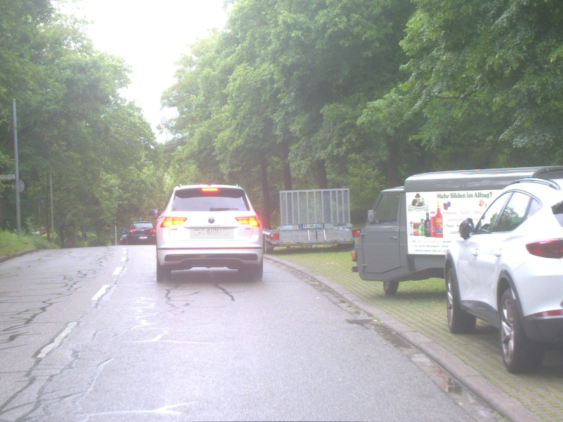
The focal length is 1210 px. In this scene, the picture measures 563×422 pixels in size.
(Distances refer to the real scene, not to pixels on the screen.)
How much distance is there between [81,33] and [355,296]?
198 feet

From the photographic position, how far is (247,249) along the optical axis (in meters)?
19.4

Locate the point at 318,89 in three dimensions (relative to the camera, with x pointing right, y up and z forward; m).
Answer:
(1.33, 4.33, 43.30)

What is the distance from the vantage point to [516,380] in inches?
361

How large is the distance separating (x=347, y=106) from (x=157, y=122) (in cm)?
3545

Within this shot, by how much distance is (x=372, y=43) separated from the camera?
40890 mm

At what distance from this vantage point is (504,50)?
752 inches

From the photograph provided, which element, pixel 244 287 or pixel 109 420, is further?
pixel 244 287

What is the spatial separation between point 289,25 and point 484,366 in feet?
131

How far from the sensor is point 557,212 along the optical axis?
9.25m

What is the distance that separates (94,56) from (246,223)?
49656mm

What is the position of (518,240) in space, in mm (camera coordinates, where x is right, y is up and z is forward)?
(1914, -232, 9743)

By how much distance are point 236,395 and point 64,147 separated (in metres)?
65.0

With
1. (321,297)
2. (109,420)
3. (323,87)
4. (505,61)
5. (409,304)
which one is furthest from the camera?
(323,87)

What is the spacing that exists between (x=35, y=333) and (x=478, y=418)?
6.50 m

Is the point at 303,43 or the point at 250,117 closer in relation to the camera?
the point at 303,43

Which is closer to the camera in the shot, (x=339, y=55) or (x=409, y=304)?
(x=409, y=304)

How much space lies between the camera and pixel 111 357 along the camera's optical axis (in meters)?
11.2

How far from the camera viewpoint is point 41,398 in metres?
8.90

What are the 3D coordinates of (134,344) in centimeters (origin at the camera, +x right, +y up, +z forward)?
(-147, -132, 1204)

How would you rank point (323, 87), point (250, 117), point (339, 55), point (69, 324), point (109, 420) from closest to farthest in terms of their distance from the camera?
point (109, 420) < point (69, 324) < point (339, 55) < point (323, 87) < point (250, 117)

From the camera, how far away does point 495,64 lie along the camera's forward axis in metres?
20.2

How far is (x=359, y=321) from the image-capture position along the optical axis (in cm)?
1417
